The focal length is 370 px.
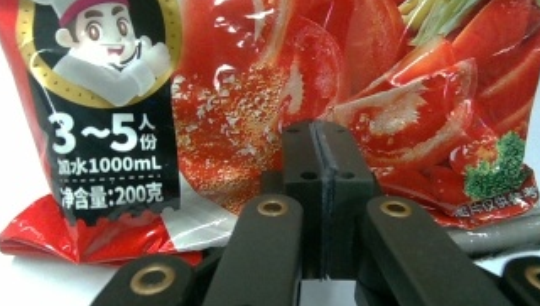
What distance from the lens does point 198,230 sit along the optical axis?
97 mm

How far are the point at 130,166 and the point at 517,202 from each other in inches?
4.16

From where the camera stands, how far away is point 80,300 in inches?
3.92

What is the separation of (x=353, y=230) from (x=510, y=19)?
0.08 meters

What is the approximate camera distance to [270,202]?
2.98 inches

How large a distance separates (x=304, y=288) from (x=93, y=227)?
0.06 metres

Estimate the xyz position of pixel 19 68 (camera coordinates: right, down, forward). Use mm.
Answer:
(-61, -20, 92)

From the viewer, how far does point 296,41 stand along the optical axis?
0.351 feet

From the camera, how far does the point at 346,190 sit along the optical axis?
78 mm

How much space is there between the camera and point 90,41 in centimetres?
9.4

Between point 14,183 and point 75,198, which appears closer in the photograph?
point 75,198

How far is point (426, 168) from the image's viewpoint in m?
0.10

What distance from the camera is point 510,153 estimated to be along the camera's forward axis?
103mm

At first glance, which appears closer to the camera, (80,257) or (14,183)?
(80,257)

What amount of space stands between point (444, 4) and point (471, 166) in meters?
0.05

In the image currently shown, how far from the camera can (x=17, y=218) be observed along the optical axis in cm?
10.4

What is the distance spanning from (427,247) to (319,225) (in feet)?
0.08

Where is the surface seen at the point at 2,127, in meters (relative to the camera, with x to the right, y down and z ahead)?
(-0.090, -0.008, 0.128)

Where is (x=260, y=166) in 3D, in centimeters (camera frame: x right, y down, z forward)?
(-0.2, 0.4, 9.9)
